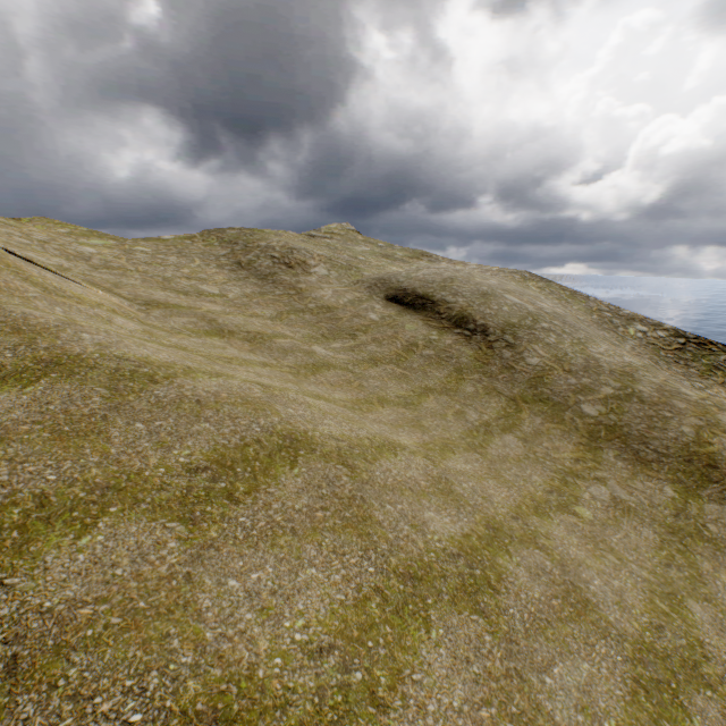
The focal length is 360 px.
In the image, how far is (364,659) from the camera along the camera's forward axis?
422cm

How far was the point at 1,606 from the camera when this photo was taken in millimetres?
3529

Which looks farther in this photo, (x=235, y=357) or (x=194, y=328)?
(x=194, y=328)

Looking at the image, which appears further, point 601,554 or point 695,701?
point 601,554

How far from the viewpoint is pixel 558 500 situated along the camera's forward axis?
10.8 metres

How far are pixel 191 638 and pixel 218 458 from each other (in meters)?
2.73

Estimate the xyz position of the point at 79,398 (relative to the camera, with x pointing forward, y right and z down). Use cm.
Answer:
(609, -475, 60)

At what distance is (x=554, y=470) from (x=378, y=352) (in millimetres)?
9474

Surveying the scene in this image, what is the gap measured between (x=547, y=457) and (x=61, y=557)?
44.8 feet

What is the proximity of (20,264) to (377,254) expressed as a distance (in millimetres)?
37455

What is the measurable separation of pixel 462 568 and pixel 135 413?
6.24 m

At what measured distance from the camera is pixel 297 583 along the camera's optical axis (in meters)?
4.75

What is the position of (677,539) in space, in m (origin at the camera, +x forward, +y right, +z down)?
(10.69, 9.27, 5.19)

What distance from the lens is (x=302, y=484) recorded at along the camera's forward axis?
629 cm

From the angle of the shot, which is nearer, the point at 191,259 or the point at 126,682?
the point at 126,682

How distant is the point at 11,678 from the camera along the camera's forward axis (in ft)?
10.4

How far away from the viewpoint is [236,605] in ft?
13.8

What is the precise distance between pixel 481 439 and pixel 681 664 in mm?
7366

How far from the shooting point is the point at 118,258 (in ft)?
70.6

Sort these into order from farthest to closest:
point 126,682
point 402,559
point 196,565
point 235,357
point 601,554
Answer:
point 235,357 → point 601,554 → point 402,559 → point 196,565 → point 126,682

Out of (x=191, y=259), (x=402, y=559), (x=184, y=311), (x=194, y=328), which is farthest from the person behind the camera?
(x=191, y=259)

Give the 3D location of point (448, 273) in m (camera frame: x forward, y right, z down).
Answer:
(27.67, 6.53, -6.79)

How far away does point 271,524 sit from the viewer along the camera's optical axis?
5.42m
